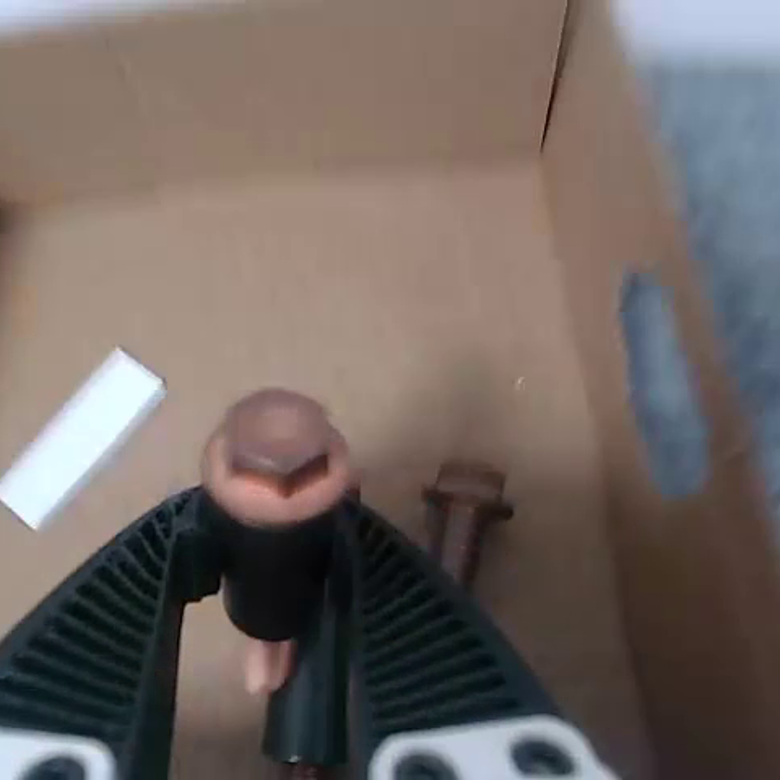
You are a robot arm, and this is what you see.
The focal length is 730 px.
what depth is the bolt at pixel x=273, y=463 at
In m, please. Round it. 0.10 metres
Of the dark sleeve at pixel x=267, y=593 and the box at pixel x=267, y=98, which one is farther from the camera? the box
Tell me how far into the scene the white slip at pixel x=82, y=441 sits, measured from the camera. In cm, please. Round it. 20 centimetres
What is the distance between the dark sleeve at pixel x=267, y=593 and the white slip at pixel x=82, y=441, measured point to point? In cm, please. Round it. 10 centimetres
